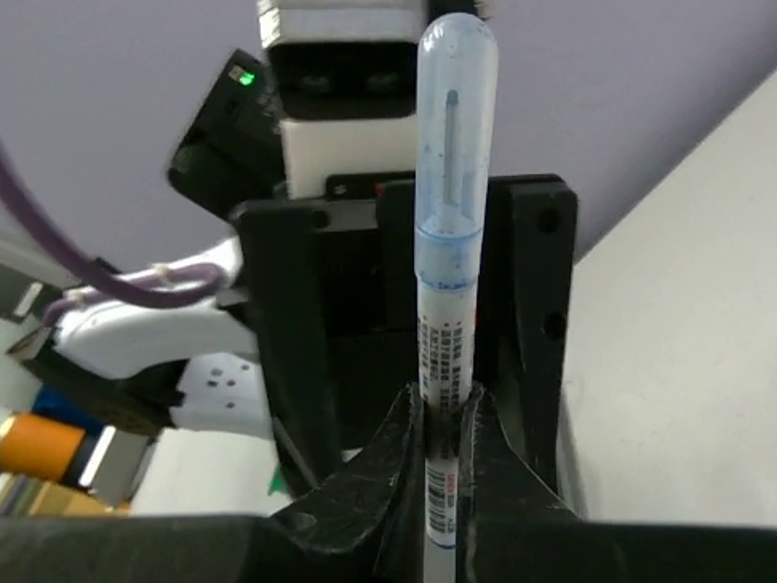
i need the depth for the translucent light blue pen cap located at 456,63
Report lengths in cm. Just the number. 8.6
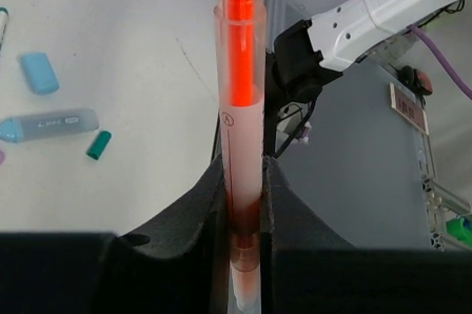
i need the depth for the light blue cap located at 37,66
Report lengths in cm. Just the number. 40.4
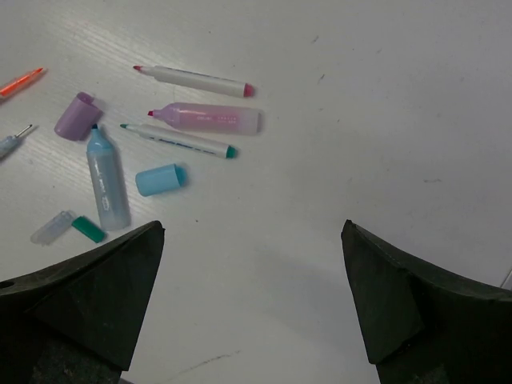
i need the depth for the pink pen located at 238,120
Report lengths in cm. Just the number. 29.7
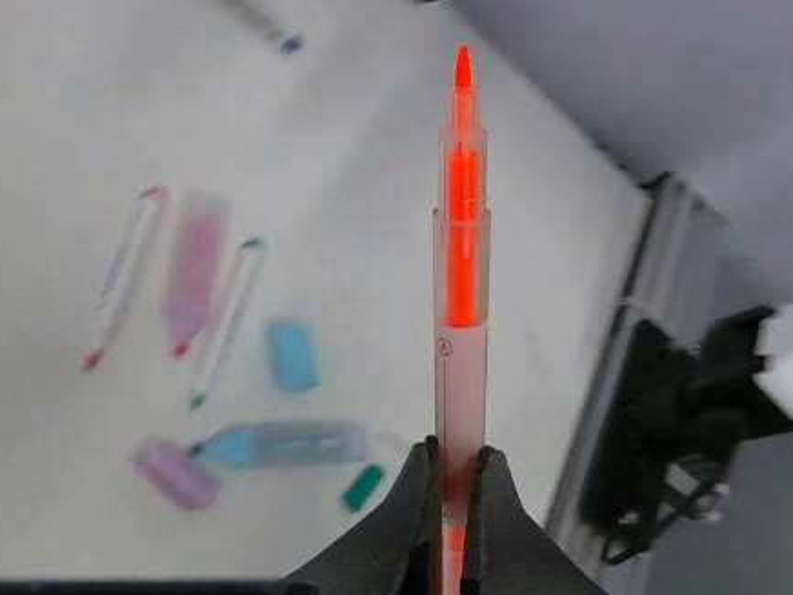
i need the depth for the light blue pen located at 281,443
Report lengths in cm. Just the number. 40.8
